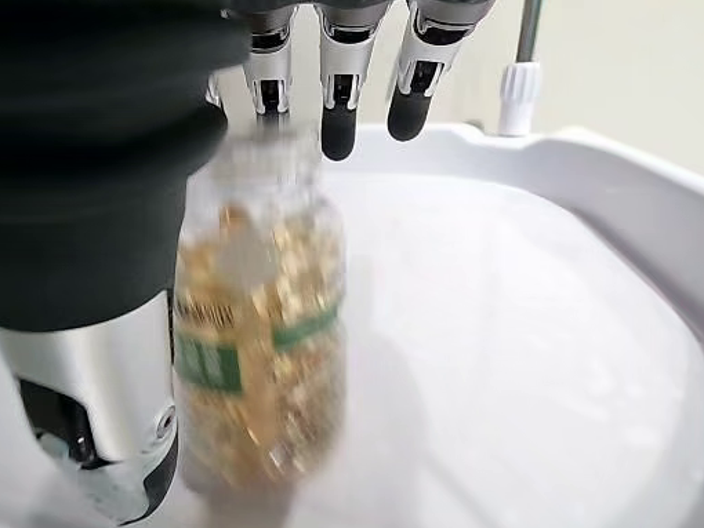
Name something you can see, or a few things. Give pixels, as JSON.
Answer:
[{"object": "green label band", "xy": [217, 366]}]

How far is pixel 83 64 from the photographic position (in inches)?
1.58

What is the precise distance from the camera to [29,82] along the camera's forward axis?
39 millimetres

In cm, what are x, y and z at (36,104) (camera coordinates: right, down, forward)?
(-3.2, -1.6, 4.0)

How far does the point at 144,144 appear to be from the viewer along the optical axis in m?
0.047

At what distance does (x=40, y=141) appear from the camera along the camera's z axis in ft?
0.138

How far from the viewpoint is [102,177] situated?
0.150 feet

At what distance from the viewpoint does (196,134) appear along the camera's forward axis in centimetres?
5.1

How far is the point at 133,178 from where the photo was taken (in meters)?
0.047

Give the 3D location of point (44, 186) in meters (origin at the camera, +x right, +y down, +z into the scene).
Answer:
(-0.034, -0.008, 0.043)

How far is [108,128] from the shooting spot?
4.5 cm
